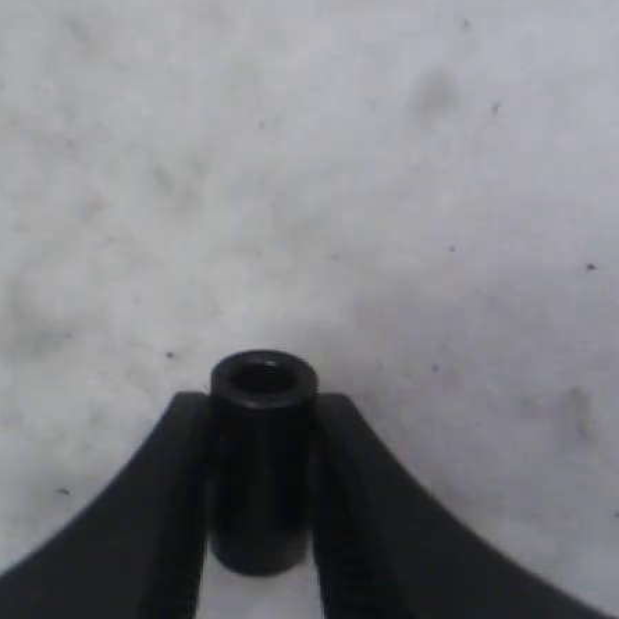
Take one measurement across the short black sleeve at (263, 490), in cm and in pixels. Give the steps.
Real span ≈ 3.7 cm
Edge pixels: (263, 351), (263, 576)
Span in pixels = 576 − 351 = 225 px
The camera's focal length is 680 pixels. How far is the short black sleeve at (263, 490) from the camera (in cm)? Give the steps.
Distance = focal length × real span ÷ span in pixels = 680 × 3.7 ÷ 225 = 11.2 cm
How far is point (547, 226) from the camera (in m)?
0.172
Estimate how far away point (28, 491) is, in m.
0.184
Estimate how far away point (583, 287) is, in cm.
17.4
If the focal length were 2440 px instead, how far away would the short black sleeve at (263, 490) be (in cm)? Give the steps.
Distance = focal length × real span ÷ span in pixels = 2440 × 3.7 ÷ 225 = 40.1 cm
